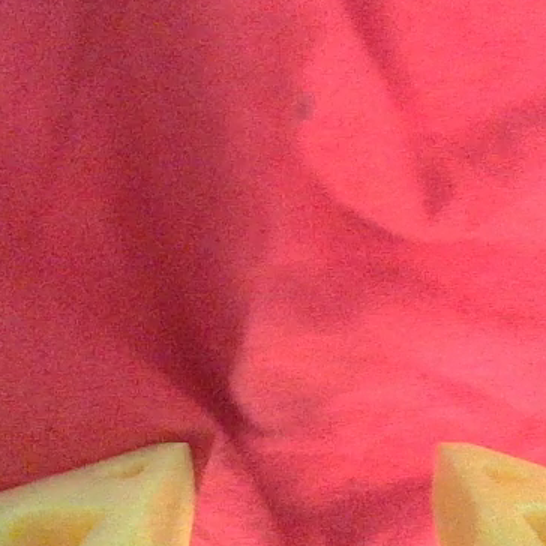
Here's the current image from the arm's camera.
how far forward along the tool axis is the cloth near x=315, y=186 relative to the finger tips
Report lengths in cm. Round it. 3 centimeters
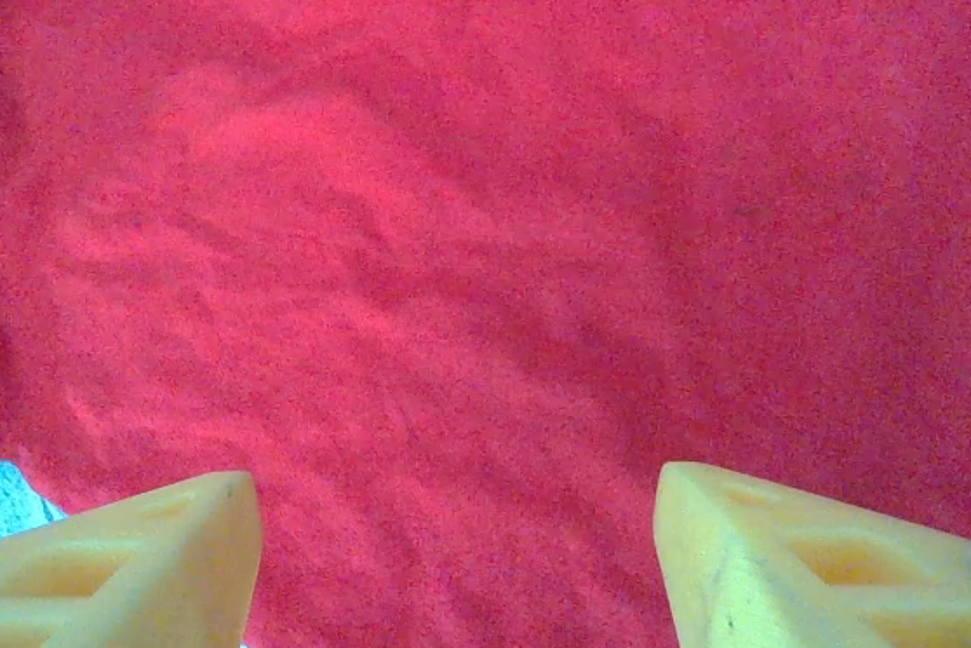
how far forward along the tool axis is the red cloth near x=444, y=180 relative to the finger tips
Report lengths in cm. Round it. 11 centimeters
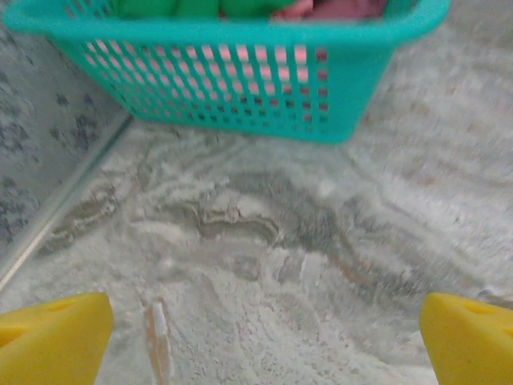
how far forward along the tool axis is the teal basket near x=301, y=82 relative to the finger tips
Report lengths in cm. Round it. 12 centimeters
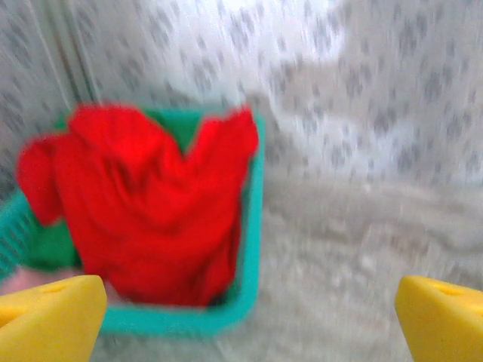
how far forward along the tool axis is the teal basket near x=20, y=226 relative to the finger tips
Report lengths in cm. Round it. 18 centimeters
